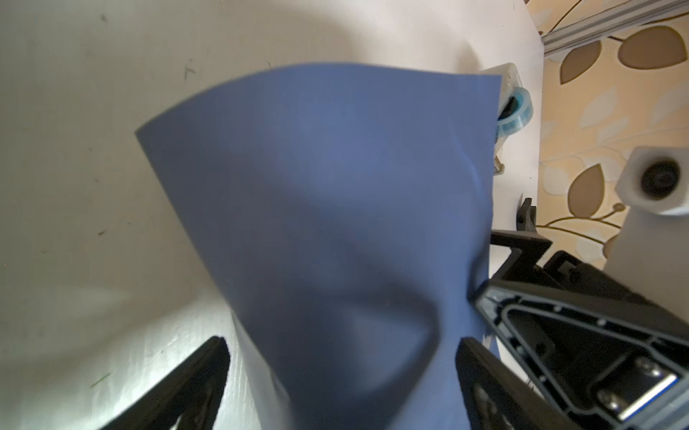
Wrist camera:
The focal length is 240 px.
From where the picture was taken, point (448, 36) is about 257 mm away.
The estimated depth of point (67, 13) from the camera is 84 mm.
As far as I can tell, point (563, 239) is 558 mm from the camera.
From the viewpoint of this photo, point (90, 138) is 89 mm away.
